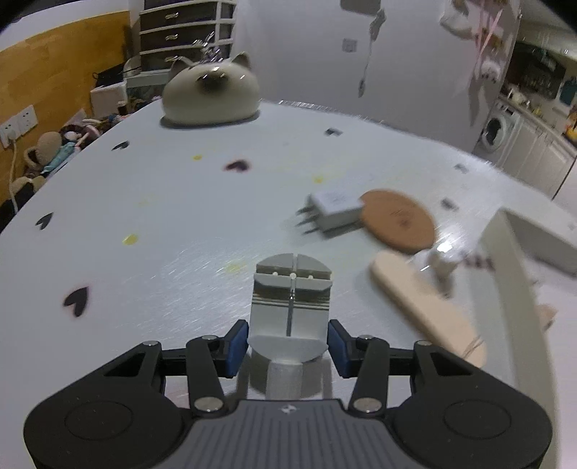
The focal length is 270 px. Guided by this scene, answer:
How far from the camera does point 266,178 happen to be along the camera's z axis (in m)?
0.31

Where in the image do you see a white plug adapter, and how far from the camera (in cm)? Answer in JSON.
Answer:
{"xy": [333, 211], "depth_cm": 24.4}

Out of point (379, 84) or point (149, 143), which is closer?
point (149, 143)

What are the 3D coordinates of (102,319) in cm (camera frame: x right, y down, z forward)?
(-14.7, 4.4, 17.4)

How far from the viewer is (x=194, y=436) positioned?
4.8 centimetres

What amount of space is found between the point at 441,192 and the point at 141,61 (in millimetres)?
1114

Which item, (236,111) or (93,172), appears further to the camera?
(236,111)

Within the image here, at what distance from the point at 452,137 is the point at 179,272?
4.047 feet

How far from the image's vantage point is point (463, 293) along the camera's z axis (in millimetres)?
228

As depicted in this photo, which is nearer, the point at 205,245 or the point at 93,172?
the point at 205,245

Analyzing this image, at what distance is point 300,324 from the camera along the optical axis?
14.0 cm

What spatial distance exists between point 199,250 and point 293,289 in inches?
4.68

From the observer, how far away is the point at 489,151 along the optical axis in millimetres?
2081

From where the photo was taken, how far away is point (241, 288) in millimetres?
209

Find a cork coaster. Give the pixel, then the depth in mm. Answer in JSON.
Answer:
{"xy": [398, 224], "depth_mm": 266}

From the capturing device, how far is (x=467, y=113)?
0.83 metres

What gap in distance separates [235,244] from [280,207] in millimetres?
68

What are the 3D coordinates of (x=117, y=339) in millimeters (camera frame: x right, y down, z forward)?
(-127, 57, 167)

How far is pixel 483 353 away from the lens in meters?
0.18
